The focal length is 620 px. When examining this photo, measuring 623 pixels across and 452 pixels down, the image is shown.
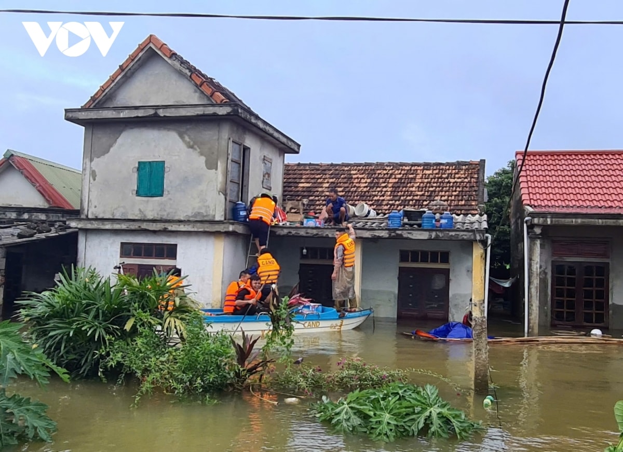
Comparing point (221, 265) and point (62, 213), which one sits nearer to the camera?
point (221, 265)

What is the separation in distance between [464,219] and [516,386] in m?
7.97

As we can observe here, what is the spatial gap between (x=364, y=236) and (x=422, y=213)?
2.33 meters

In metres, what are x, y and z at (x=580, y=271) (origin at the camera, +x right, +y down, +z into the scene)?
(7.57, 1.29, 17.53)

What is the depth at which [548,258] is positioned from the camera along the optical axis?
17641 millimetres

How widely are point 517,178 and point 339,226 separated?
4908 millimetres

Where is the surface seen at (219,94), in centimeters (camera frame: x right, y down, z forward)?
(-239, -343, 1623)

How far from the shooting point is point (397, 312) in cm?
1869

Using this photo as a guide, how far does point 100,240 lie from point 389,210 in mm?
8536

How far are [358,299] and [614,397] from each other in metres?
8.35

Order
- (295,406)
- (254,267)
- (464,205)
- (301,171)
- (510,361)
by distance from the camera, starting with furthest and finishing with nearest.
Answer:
(301,171)
(464,205)
(254,267)
(510,361)
(295,406)

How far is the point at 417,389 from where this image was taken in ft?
26.8

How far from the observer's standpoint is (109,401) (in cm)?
859

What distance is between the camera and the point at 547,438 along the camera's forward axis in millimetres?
7371

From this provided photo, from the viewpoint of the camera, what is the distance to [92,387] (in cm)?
930

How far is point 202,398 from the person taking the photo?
28.5ft

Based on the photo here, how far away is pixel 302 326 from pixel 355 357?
14.7 ft

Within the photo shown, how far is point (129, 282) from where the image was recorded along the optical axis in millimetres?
9820

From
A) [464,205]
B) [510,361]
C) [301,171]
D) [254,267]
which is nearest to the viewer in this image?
[510,361]

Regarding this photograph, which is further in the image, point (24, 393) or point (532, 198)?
point (532, 198)

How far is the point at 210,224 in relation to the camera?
52.1 feet

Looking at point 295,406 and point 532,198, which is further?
point 532,198

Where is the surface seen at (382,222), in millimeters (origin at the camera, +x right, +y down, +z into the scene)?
(2004, -102, 17500)
